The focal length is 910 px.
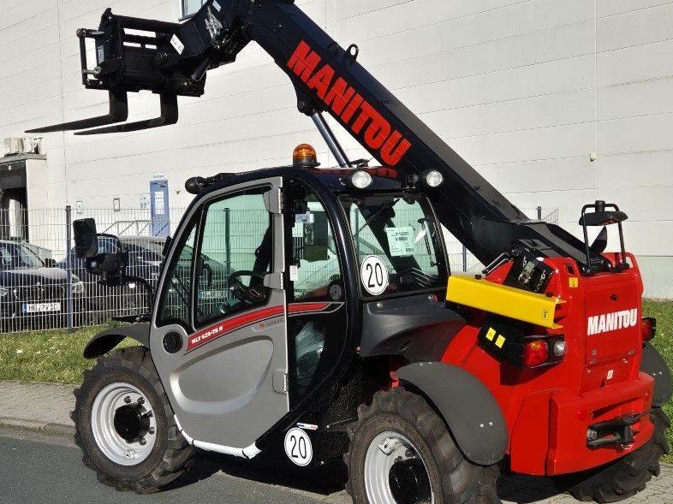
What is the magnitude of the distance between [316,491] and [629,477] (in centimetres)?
203

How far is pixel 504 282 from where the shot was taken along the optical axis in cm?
460

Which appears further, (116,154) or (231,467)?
(116,154)

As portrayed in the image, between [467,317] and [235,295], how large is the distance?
143 centimetres

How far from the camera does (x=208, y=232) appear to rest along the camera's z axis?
18.6 feet

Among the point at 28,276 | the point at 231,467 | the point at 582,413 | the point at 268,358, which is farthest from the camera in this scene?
the point at 28,276

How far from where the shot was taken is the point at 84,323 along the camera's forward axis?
1521cm

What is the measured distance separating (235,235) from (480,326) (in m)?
1.63

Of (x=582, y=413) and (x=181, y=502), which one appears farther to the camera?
(x=181, y=502)

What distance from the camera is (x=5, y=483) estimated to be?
655 cm

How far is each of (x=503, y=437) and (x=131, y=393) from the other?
282cm

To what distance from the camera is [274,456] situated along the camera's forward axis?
17.2 ft

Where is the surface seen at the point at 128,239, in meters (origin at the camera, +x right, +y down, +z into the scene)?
(-4.19, -0.26, 18.58)

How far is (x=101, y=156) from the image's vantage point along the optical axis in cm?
3032

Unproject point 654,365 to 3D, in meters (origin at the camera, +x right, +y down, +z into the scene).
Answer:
(1.88, 0.67, 5.36)

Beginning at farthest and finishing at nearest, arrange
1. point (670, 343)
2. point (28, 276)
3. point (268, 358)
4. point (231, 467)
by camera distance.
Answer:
point (28, 276), point (670, 343), point (231, 467), point (268, 358)

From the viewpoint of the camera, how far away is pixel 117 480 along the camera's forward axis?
6.14 m

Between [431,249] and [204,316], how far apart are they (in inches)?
57.5

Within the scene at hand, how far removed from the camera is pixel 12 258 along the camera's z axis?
48.3 feet

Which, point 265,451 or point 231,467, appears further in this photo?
point 231,467

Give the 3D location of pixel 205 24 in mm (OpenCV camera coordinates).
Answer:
(-997, -1741, 7044)

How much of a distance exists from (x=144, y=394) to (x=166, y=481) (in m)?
0.58

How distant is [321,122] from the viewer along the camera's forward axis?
21.4 feet
